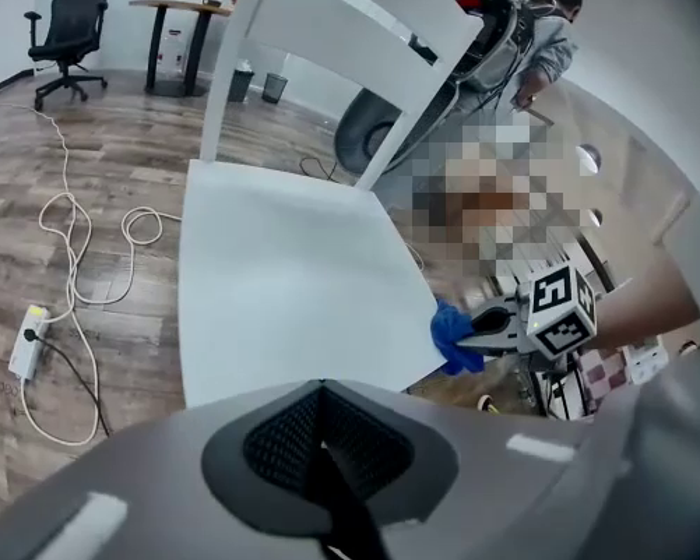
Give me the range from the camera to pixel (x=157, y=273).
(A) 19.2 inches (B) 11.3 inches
(A)
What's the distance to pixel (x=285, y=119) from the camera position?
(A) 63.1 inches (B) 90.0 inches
(A)
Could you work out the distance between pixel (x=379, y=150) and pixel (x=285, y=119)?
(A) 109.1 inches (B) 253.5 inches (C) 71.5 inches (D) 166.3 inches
(C)
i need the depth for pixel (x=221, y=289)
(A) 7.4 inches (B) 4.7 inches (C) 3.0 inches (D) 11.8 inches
(A)
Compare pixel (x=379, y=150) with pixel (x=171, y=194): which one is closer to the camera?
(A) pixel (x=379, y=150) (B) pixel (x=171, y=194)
(A)
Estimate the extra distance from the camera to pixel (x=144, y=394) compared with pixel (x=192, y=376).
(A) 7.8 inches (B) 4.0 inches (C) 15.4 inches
(A)
